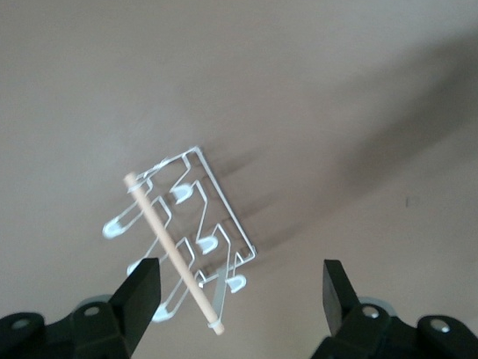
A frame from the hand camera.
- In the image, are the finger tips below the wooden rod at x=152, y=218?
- Yes
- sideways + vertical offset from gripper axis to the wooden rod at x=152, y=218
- 5.2 inches to the left / 1.7 inches down
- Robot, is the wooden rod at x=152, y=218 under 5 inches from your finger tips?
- No
